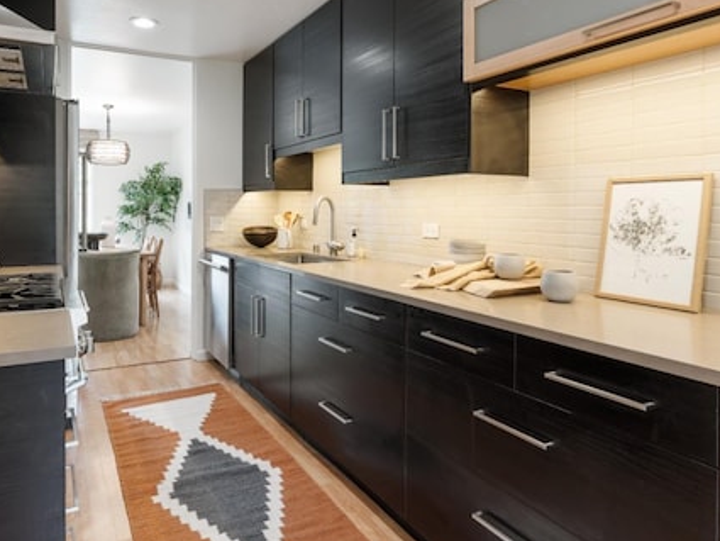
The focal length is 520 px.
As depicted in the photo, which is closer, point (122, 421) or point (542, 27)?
point (542, 27)

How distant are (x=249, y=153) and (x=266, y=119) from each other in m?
0.38

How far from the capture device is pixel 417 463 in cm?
189

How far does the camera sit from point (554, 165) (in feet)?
7.10

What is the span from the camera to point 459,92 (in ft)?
6.89

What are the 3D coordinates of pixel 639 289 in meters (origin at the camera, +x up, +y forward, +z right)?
(-0.05, 1.84, 0.89)

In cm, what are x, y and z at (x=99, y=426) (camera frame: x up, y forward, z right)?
(-86, 276, -145)

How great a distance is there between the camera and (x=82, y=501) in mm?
2081

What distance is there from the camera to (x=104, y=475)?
227cm

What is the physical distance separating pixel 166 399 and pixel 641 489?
8.95 feet

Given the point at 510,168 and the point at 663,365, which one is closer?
the point at 663,365

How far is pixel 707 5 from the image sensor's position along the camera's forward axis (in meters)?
1.40

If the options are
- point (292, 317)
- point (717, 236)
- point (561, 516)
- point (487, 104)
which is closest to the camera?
point (561, 516)

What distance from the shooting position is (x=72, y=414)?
2603 mm

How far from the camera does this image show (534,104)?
2229mm

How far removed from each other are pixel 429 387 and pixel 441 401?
0.07 metres

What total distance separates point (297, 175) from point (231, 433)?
75.3 inches

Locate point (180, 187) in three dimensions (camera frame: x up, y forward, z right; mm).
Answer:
(1278, 7633, -2769)

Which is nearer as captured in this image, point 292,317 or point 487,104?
point 487,104

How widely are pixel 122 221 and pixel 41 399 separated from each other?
7261mm

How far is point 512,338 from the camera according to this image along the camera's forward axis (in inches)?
59.4

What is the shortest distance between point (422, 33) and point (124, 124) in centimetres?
633

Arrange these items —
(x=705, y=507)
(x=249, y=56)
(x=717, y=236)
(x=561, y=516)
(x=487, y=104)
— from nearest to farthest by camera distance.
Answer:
(x=705, y=507) < (x=561, y=516) < (x=717, y=236) < (x=487, y=104) < (x=249, y=56)
